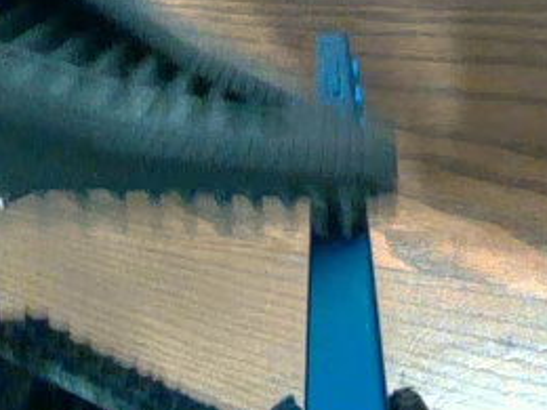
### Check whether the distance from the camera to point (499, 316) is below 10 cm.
No.

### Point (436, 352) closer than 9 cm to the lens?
No.

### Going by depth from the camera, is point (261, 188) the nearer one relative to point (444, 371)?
Yes.

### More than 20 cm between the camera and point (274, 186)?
No.

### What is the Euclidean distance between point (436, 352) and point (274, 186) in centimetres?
About 16.4 cm.

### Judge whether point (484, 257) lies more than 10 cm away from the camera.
Yes.

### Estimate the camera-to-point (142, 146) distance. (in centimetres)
About 7.1 cm.

